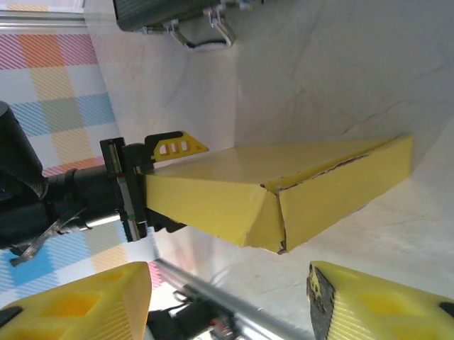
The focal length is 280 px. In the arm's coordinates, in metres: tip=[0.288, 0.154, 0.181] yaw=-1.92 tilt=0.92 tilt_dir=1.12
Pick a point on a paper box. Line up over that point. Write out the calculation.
Paper box: pixel (283, 195)
Going straight down, the gripper lands at: (426, 164)
Error right in the image: about -0.014 m
Error up in the image: about 0.012 m (measured parallel to the ground, though from here the point appears below the landing spot)
Image right, in the arm's axes = (cos(yaw), sin(yaw)) = (cos(-1.92), sin(-1.92)) = (-0.342, -0.940)
Image up, in the arm's axes = (-sin(yaw), cos(yaw)) = (0.940, -0.342)
Move = error right * image right + error up * image up = -0.014 * (-0.342, -0.940) + 0.012 * (0.940, -0.342) = (0.016, 0.009) m
Goal = tip + move = (0.288, 0.154) + (0.016, 0.009) = (0.304, 0.163) m
Length of the move = sqrt(0.016^2 + 0.009^2) = 0.018 m
Lined up before moving (within 0.02 m)? 0.018 < 0.02, so yes
